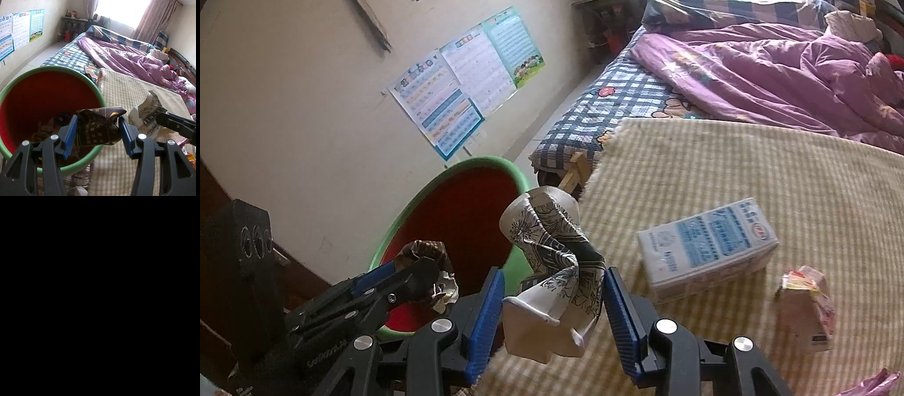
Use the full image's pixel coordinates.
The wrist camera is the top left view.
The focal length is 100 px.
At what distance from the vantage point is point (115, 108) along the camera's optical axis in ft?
0.38

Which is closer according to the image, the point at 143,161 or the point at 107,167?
the point at 143,161

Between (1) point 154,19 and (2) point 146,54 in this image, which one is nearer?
(2) point 146,54

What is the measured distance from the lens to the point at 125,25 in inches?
85.22

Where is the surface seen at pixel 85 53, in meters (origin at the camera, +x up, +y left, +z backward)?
(0.553, 0.161, -1.180)

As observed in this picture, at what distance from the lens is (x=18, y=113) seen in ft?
0.68

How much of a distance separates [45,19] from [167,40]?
3121 millimetres

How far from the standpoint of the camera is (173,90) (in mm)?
953

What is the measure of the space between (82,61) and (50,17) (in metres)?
1.53

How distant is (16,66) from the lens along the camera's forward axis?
1.16 metres

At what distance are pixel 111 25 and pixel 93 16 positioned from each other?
0.54 m

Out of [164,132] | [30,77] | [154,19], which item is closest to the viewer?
[164,132]

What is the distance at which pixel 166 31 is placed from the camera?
1.92m

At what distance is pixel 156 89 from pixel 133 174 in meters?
0.39

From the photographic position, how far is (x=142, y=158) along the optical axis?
54 millimetres

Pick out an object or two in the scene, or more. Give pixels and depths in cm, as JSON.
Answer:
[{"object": "purple quilt", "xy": [132, 57], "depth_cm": 130.3}, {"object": "crumpled dark brown wrapper", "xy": [98, 127], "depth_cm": 10.6}]

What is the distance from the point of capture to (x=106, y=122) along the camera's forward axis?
0.11 meters

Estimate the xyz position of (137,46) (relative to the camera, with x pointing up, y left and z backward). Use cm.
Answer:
(94.4, -74.3, -162.5)
